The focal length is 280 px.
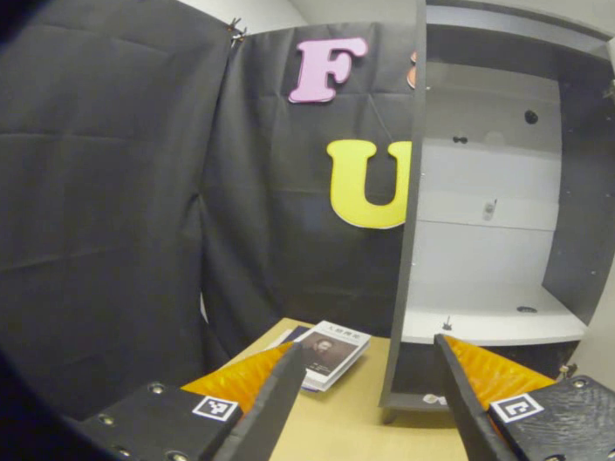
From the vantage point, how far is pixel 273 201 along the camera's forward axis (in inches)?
39.55

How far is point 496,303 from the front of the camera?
1.567 ft

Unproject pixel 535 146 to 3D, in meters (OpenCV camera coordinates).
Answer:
(0.542, -0.227, 0.480)

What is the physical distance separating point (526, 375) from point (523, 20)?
59.5cm

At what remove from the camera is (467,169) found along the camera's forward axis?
56.0 cm

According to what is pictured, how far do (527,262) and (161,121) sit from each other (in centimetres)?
133.7

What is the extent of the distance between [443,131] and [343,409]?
834 millimetres

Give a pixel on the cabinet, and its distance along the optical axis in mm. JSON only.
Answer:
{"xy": [414, 178], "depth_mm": 349}

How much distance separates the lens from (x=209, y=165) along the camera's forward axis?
1057 millimetres

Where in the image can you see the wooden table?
(371, 431)

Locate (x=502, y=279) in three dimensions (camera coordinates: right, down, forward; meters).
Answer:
(0.480, 0.154, 0.567)

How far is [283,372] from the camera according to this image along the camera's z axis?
0.12m

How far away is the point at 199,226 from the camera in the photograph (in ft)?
3.53

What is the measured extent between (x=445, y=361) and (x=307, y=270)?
0.90 meters

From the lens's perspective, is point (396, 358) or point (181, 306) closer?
point (396, 358)

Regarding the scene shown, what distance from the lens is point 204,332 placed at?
1109 millimetres

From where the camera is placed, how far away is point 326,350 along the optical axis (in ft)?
2.33

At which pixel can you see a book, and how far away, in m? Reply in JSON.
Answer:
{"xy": [333, 351], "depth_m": 0.705}

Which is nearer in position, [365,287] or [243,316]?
[365,287]
